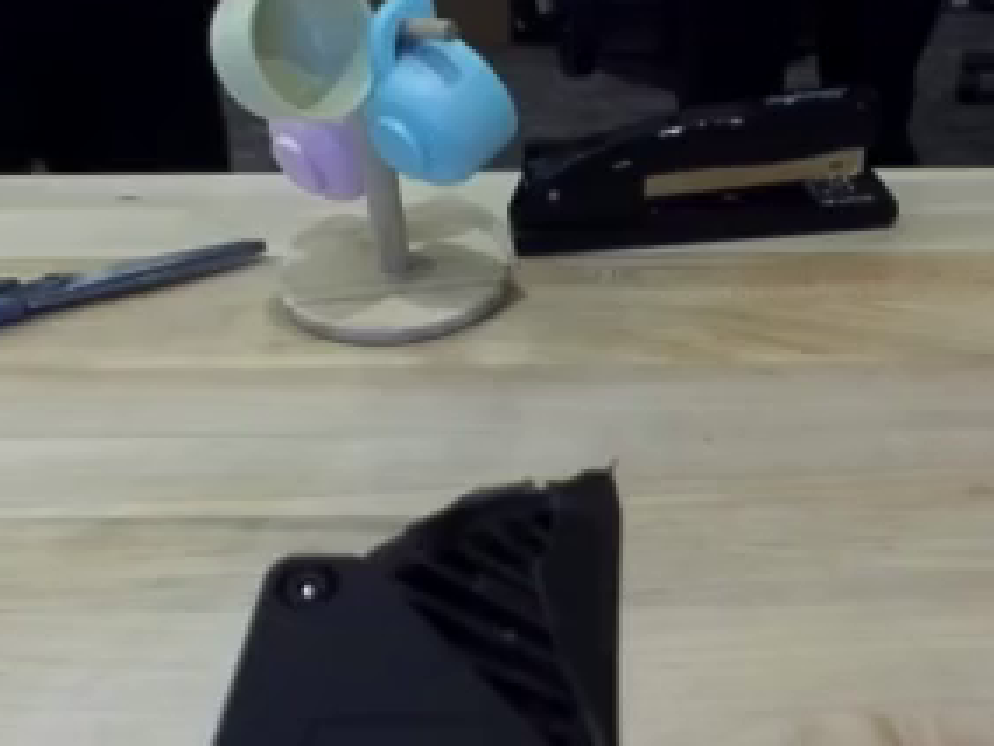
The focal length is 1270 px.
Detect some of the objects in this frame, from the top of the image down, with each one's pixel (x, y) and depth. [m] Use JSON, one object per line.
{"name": "purple toy mug", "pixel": [323, 159], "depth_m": 0.512}
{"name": "black stapler", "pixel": [775, 166], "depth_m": 0.590}

